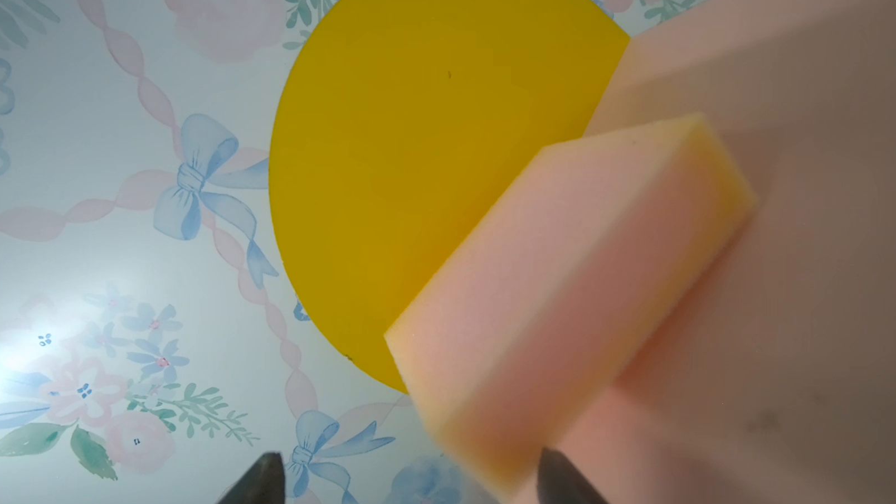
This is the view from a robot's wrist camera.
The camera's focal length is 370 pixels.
Query: To line the hand up with the pink sponge located at [569, 283], how far left or right, and how far up or down?
[A] 4.1 centimeters left and 4.0 centimeters down
[B] 4.1 centimeters right and 4.0 centimeters down
[C] 4.1 centimeters left and 4.0 centimeters up
[D] 4.1 centimeters right and 4.0 centimeters up
Result: [D] 4.1 centimeters right and 4.0 centimeters up
Query: Estimate depth: the pink sponge located at [569, 283].
[A] 20.4 centimeters
[B] 2.0 centimeters
[C] 9.4 centimeters
[D] 4.3 centimeters
Result: [C] 9.4 centimeters
